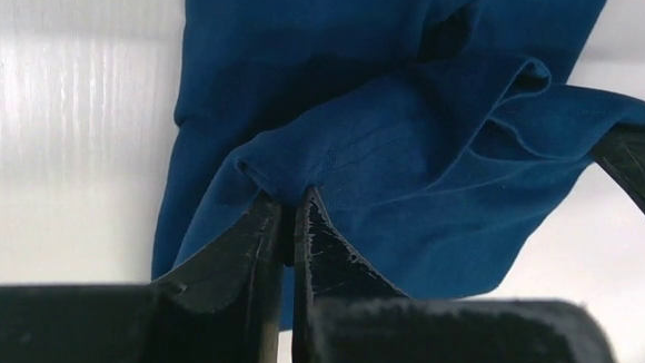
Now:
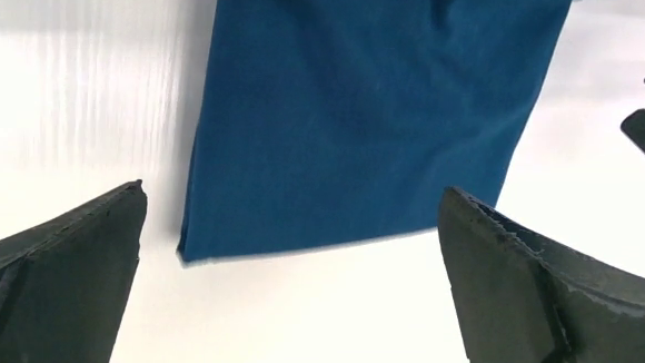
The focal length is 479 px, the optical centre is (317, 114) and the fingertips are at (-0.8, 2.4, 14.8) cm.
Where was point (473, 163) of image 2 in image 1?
[476, 249]
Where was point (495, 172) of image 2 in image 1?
[502, 257]
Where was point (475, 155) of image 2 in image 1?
[479, 243]
